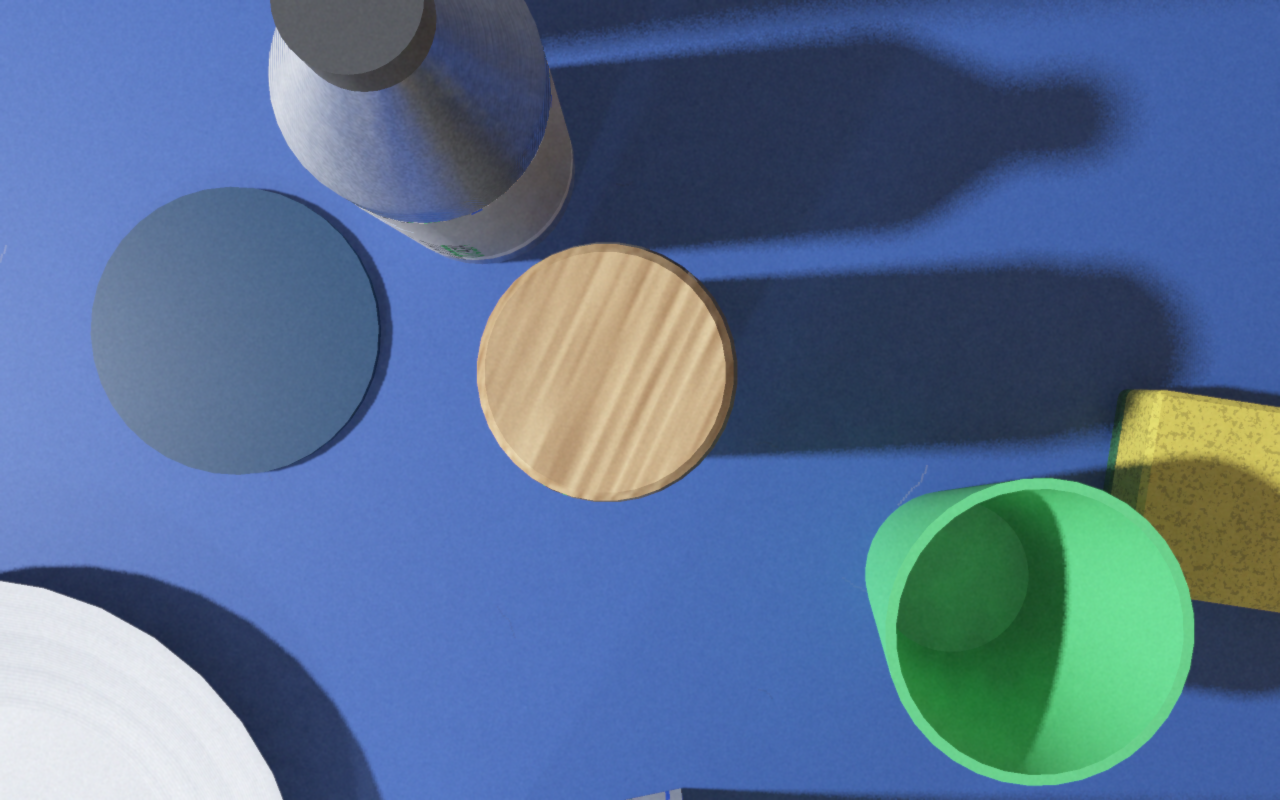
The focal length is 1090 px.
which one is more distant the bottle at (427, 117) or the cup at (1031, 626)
The cup

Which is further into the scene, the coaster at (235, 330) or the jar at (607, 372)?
The coaster

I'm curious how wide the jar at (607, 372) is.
5.8cm

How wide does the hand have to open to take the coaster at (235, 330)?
10.3cm

